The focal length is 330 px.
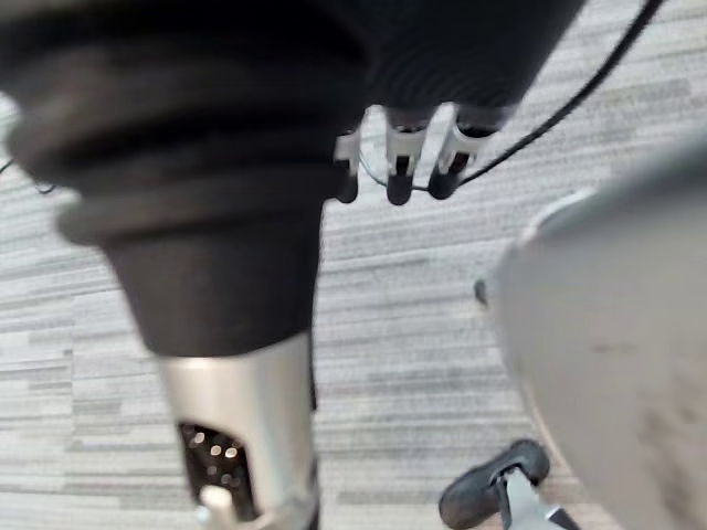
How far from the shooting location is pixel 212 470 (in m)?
0.06

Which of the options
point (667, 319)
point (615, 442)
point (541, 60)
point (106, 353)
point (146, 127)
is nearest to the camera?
point (146, 127)

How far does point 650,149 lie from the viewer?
0.53 metres

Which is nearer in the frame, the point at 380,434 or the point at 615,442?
the point at 615,442

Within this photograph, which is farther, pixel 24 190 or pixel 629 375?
pixel 24 190

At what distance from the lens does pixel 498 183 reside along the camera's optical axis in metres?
0.56

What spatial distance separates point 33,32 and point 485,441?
1.983ft

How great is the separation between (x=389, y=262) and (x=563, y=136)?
359 mm

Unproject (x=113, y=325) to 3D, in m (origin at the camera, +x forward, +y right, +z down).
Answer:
(0.698, -0.485, 0.098)

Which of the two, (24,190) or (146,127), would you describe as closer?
(146,127)

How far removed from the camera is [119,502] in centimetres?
63.4

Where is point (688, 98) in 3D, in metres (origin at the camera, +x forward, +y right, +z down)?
(0.527, 0.568, -0.296)

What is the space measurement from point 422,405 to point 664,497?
1.342 feet

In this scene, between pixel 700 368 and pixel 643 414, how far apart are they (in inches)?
1.32

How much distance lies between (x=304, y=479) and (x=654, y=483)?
17.2 cm

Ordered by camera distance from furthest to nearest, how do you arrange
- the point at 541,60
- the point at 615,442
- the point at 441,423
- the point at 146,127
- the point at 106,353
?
the point at 106,353 > the point at 441,423 > the point at 615,442 > the point at 541,60 > the point at 146,127

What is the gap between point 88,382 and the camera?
0.69m

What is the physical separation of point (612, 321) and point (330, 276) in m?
0.47

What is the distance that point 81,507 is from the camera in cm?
65.1

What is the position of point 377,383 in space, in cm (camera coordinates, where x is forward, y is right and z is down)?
(55.1, 5.5, 17.5)

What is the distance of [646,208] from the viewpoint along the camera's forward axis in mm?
136

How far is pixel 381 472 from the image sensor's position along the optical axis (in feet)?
1.75

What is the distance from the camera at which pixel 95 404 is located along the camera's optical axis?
678 mm
